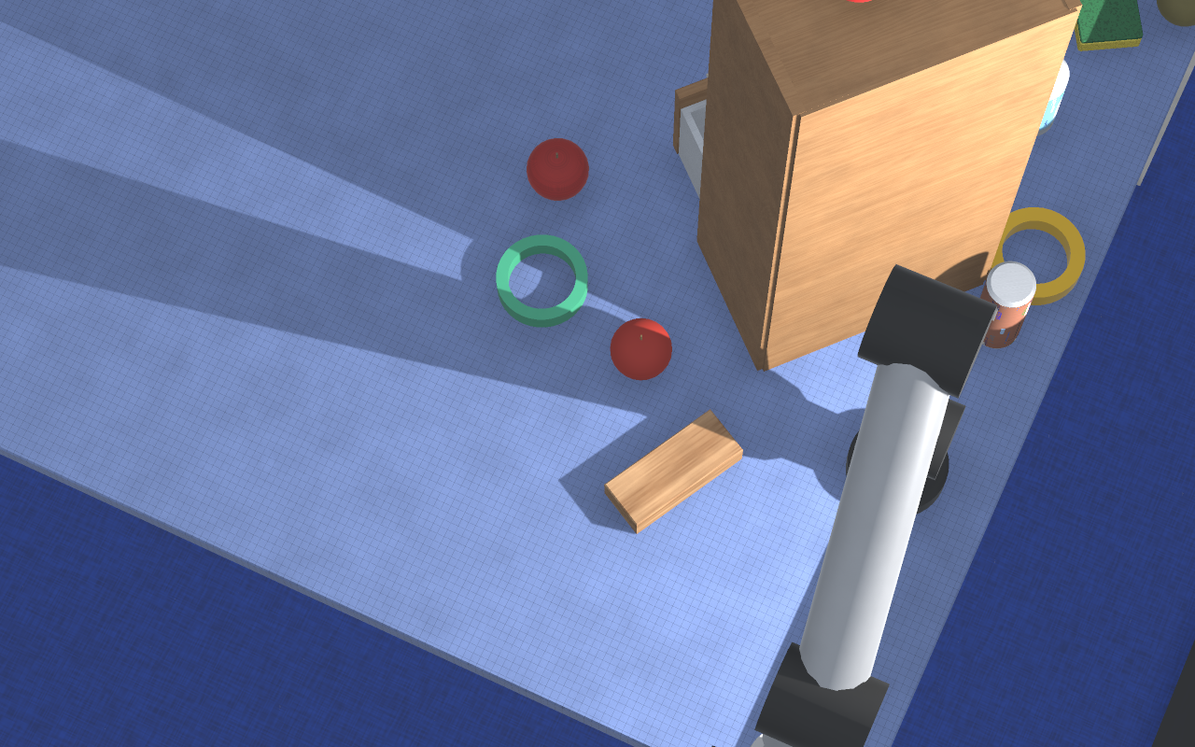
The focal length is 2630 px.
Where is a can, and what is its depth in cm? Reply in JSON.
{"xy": [1010, 301], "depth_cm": 278.9}
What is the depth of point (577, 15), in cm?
305.9
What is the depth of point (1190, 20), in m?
3.005
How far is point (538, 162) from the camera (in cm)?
293.1
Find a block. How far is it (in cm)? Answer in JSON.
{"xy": [673, 472], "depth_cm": 283.3}
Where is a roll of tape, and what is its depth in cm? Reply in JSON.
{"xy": [541, 247], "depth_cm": 294.1}
